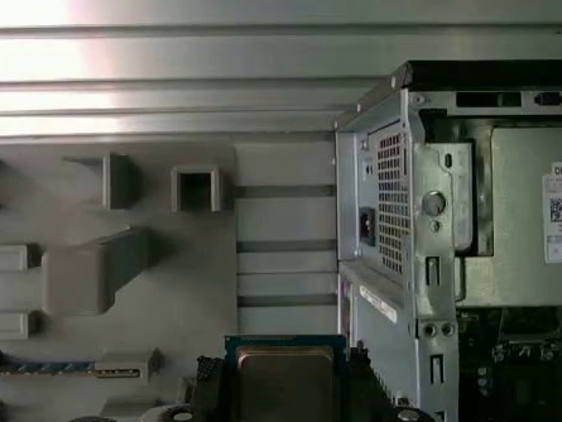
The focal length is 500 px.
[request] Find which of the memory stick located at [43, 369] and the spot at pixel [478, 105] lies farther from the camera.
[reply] the memory stick located at [43, 369]
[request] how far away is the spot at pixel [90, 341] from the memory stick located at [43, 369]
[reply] ~3.5 cm
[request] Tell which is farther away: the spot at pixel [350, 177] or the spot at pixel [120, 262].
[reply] the spot at pixel [350, 177]
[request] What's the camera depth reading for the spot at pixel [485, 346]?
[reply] ~36.3 cm
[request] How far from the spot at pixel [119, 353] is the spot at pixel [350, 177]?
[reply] ~20.7 cm
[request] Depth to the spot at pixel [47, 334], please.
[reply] ~35.2 cm
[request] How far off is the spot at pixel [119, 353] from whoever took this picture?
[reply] ~35.5 cm
